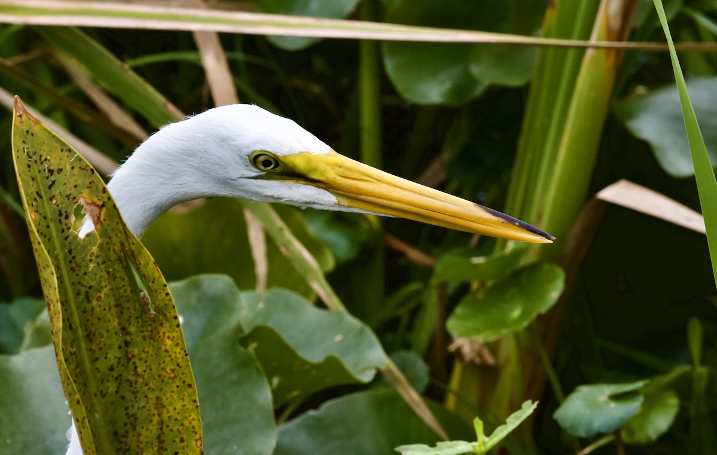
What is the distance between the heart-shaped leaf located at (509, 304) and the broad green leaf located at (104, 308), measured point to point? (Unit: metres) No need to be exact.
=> about 0.26 meters
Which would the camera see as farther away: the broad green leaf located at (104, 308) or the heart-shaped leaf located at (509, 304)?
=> the heart-shaped leaf
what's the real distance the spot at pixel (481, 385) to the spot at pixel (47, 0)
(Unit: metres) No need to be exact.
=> about 0.32 meters
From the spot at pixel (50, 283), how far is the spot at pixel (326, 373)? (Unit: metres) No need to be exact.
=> about 0.20 meters
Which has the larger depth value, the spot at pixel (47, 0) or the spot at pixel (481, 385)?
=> the spot at pixel (481, 385)
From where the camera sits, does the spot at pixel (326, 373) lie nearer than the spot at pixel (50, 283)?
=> no
